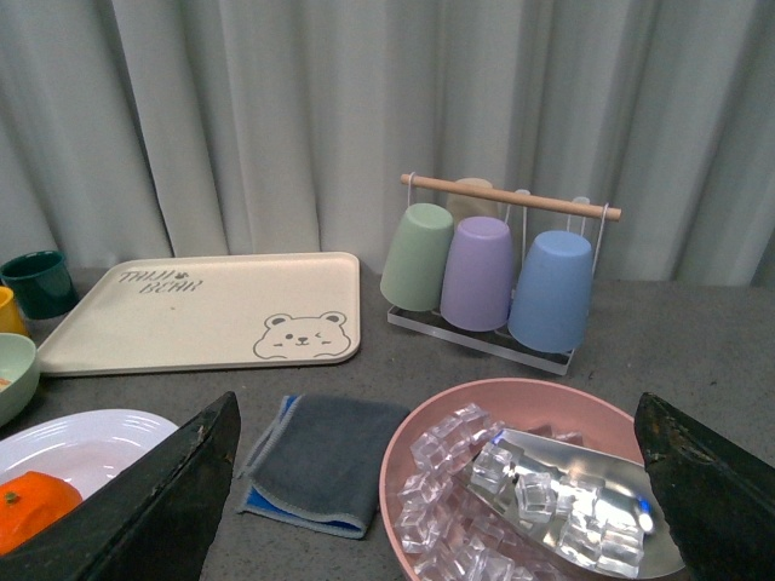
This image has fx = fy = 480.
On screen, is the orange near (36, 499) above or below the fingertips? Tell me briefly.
The orange near (36, 499) appears below the fingertips in the image.
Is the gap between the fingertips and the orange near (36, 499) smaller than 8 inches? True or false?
false
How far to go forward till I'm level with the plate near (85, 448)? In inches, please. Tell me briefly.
8.9 inches from the fingertips.
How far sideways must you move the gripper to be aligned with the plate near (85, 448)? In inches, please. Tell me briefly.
For the plate near (85, 448): 11.0 inches to the left.
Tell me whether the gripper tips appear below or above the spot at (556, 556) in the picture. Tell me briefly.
The gripper tips appear above the spot at (556, 556) in the picture.
